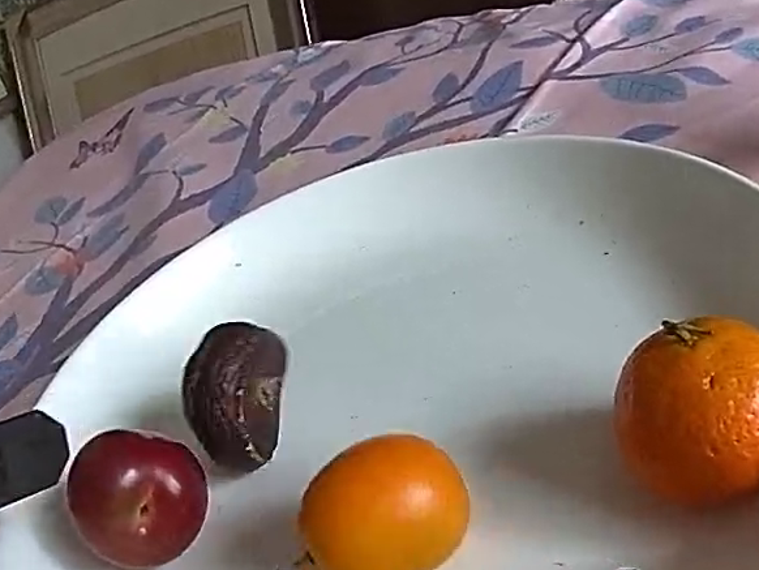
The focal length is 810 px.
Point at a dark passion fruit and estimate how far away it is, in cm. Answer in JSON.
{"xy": [232, 395], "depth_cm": 22.3}
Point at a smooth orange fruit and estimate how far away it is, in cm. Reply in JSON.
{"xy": [384, 511], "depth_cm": 18.2}
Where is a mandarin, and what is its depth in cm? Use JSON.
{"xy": [706, 406], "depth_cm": 16.9}
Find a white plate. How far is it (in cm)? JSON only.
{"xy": [716, 230], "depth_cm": 24.7}
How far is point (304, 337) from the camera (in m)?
0.291
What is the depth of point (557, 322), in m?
0.258
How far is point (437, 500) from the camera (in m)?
0.186
